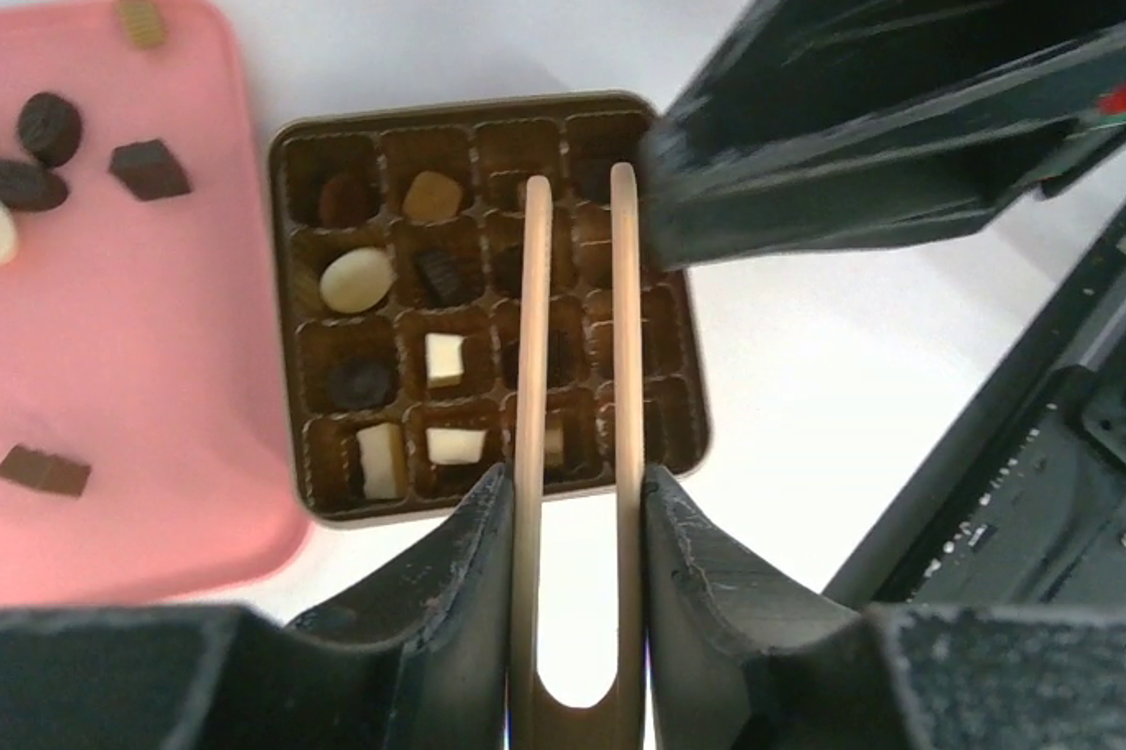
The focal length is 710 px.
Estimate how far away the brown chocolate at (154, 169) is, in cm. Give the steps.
Real size ≈ 3.0 cm
Edge pixels: (117, 177), (180, 164)
Size in pixels = sqrt((180 - 117)^2 + (177 - 164)^2) = 64 px
Distance = focal length * real size / size in pixels = 710 * 3.0 / 64 = 33.3 cm
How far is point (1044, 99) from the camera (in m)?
0.124
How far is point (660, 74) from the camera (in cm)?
39.5
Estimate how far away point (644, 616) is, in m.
0.120
